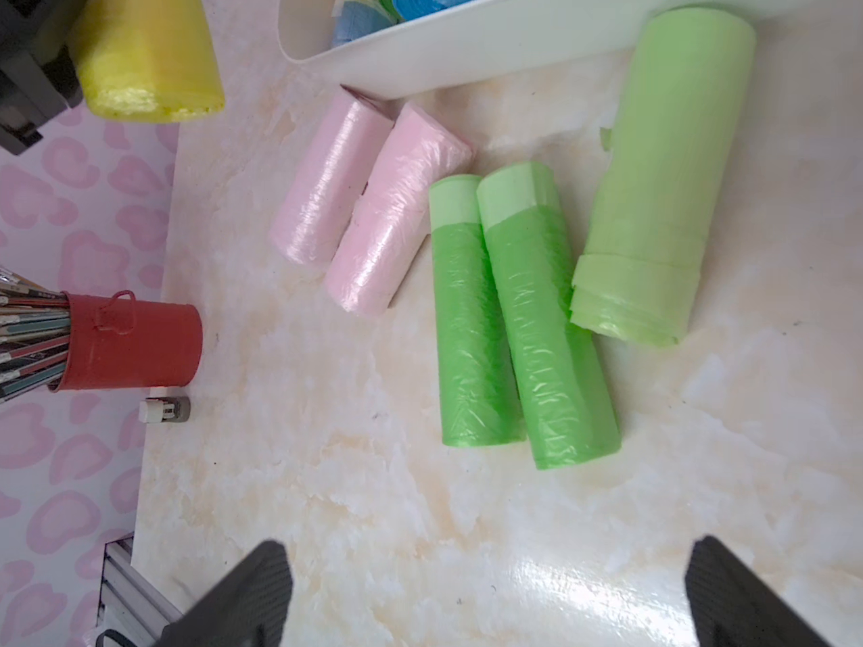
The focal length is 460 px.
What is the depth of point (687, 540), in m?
0.215
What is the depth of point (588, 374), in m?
0.223
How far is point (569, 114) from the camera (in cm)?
27.3
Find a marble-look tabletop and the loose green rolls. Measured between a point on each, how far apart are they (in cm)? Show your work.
Marble-look tabletop: pixel (567, 591), depth ~ 24.7 cm
Loose green rolls: pixel (544, 321), depth ~ 22.6 cm
Offset in the image plane ~ 13.8 cm
Depth offset = 24.7 - 22.6 = 2.1 cm
Total distance = sqrt(offset in the image plane**2 + depth offset**2) = sqrt(13.8**2 + 2.1**2) = 14.0 cm
